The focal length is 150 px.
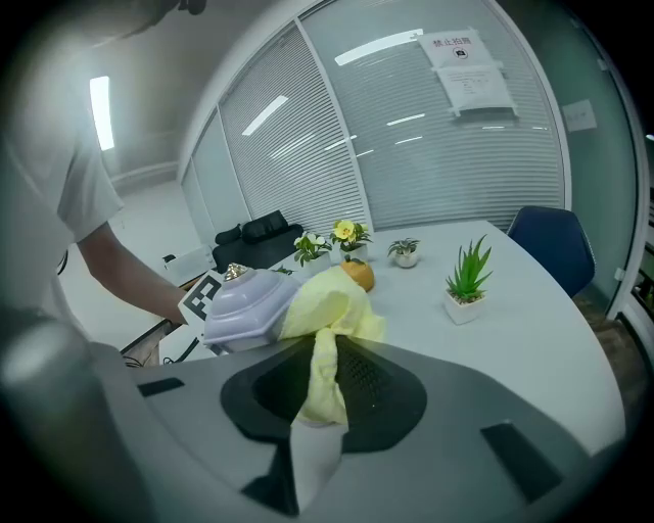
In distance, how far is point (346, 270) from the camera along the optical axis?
0.348 m

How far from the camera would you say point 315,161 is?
846 millimetres

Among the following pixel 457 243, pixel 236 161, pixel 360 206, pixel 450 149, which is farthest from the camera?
pixel 236 161

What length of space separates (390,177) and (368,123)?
30.6 centimetres

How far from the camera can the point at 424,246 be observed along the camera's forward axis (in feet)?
1.540

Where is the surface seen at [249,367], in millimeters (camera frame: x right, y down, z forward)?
(-35, 51, 60)

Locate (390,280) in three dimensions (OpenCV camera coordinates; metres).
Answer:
(0.165, 0.051, 0.362)

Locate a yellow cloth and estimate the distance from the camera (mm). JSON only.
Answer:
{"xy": [329, 313], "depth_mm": 116}

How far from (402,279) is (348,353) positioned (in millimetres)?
311

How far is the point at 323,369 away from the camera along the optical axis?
3.98 inches

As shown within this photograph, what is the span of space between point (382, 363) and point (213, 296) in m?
0.205

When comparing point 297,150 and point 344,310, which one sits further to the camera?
point 297,150

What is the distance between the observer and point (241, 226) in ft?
5.022

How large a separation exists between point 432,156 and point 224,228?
2210mm

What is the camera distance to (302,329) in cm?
11.0

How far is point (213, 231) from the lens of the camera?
205.8 cm

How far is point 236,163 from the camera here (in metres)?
1.198

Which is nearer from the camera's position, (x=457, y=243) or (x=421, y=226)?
(x=457, y=243)
